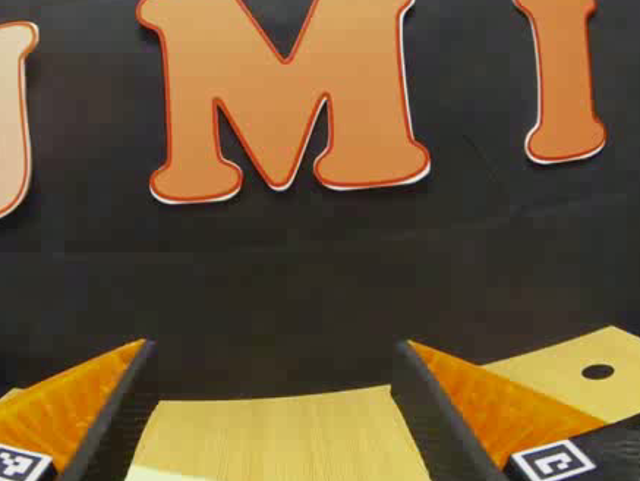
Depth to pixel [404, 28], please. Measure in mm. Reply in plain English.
The depth of pixel [404, 28] is 616 mm.
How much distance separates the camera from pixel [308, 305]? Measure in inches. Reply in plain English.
Pixel [308, 305] has a depth from the camera of 28.6 in.
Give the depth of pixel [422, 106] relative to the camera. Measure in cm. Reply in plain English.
Pixel [422, 106] has a depth from the camera of 65.2 cm.
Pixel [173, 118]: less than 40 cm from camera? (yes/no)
no
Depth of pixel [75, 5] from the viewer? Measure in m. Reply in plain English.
Pixel [75, 5] sits 0.538 m from the camera.
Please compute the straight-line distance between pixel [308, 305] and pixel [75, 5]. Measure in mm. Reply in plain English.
The direct distance between pixel [308, 305] and pixel [75, 5] works out to 633 mm.
